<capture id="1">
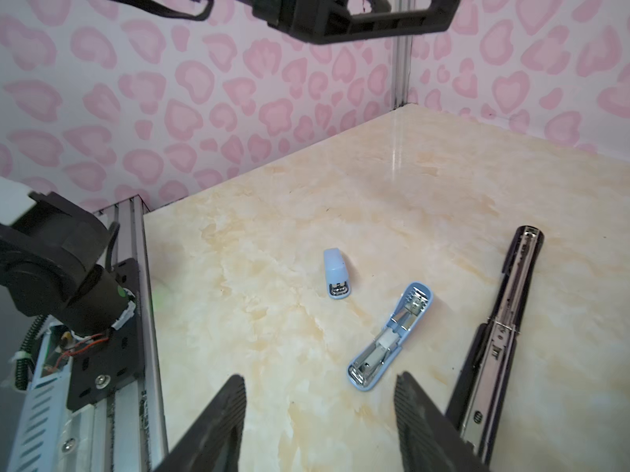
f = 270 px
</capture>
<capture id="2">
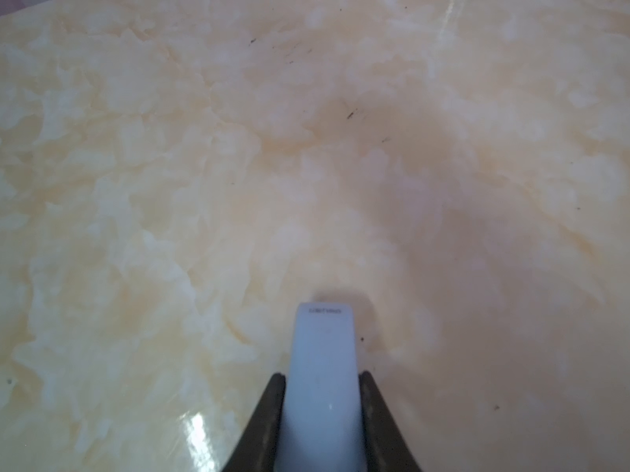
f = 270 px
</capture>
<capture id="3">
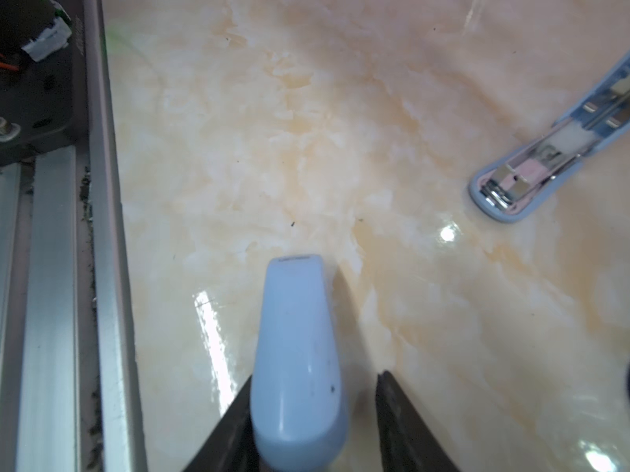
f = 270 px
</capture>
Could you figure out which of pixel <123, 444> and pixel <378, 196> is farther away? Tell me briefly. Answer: It's pixel <378, 196>.
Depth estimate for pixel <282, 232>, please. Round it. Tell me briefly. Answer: 13 cm from the camera.
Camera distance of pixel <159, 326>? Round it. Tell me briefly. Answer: Its depth is about 11 cm.
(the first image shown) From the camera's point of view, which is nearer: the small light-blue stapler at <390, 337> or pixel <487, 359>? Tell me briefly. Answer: Pixel <487, 359> is nearer the lens.
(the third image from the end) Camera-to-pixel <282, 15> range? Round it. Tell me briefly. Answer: Its depth is about 13 cm.
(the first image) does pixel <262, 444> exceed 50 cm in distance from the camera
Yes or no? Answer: no
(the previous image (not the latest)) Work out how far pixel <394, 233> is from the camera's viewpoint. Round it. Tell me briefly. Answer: Roughly 13 cm.
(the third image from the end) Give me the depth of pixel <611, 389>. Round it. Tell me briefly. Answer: Around 21 cm.
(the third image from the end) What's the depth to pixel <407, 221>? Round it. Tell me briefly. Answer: Somewhere near 39 cm.
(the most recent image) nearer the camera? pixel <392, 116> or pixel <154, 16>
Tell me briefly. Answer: Pixel <392, 116> is the nearer one.
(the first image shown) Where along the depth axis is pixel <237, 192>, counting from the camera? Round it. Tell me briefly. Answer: About 53 cm.
